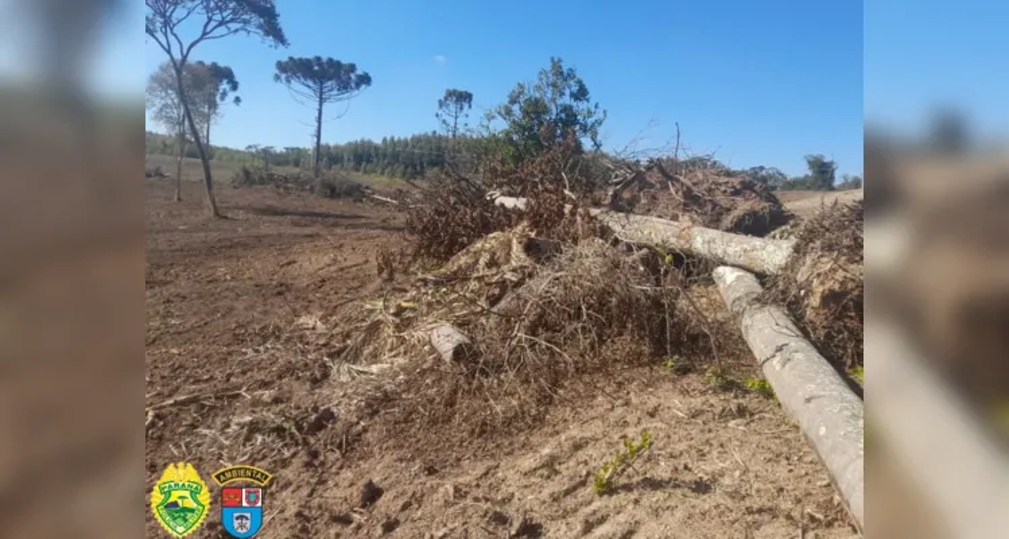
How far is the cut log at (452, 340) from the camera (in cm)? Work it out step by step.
Endpoints: (437, 325), (462, 358)
Actual size: about 25.8 cm
Apparent size = sqrt((462 - 437)^2 + (358 - 325)^2) = 41 px
Focal length: about 630 px
Depth = focal length * actual size / apparent size = 630 * 25.8 / 41 = 396.4 cm
